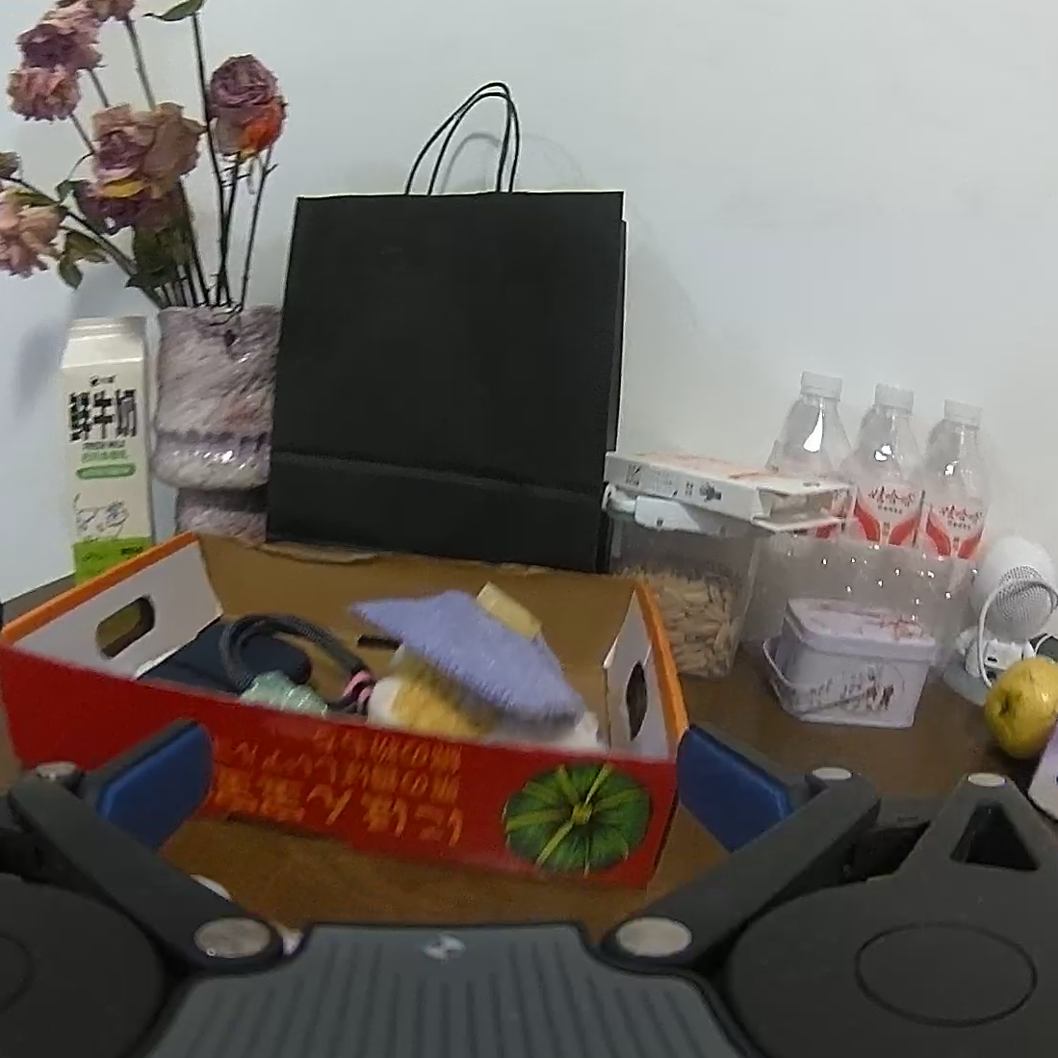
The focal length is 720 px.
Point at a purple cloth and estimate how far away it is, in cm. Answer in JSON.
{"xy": [517, 674], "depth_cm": 29.2}
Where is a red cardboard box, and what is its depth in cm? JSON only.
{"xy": [495, 805], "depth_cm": 27.0}
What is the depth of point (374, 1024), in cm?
4.5
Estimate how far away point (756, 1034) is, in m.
0.04
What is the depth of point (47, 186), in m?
0.67
